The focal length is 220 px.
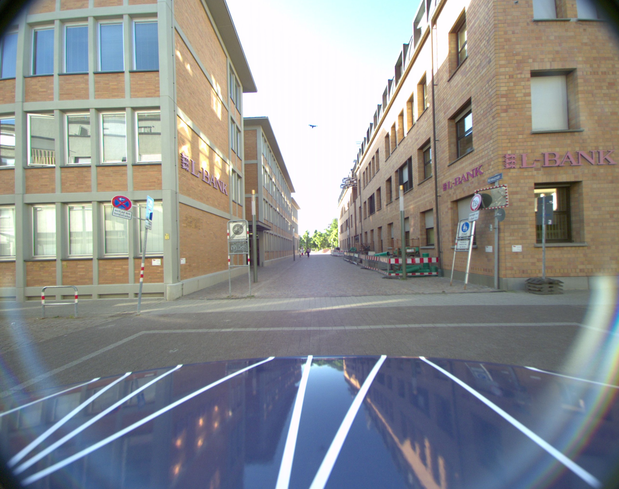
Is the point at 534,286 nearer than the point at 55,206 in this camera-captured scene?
Yes

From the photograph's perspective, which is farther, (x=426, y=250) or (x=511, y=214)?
(x=426, y=250)

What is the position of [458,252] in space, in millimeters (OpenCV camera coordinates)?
(5546, 189, 8179)

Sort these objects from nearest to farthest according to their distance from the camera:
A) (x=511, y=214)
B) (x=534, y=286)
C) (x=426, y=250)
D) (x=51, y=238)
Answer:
(x=534, y=286), (x=511, y=214), (x=51, y=238), (x=426, y=250)

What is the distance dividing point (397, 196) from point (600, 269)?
1092cm

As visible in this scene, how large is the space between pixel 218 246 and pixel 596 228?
14.6 meters

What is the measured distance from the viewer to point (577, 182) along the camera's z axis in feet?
23.2

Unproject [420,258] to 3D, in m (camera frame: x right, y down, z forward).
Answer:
(6.54, 0.72, 12.93)

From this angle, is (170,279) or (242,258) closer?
(170,279)

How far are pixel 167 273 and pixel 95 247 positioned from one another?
2.72 m

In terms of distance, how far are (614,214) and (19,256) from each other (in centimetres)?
1986

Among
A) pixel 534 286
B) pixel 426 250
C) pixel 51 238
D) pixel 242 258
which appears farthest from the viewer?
pixel 242 258

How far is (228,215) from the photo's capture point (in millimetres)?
12578

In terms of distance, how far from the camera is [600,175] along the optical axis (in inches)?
278

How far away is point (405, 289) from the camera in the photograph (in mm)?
8583

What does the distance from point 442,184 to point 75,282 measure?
15337 mm

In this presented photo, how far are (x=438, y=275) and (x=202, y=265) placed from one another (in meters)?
11.0

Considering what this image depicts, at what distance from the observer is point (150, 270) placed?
7383mm

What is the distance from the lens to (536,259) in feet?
23.3

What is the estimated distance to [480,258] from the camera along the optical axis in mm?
8117

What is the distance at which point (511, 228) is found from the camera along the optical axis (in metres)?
7.13

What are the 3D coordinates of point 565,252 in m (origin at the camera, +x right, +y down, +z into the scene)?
(8.31, 0.18, 7.09)

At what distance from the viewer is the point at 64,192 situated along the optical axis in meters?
7.48
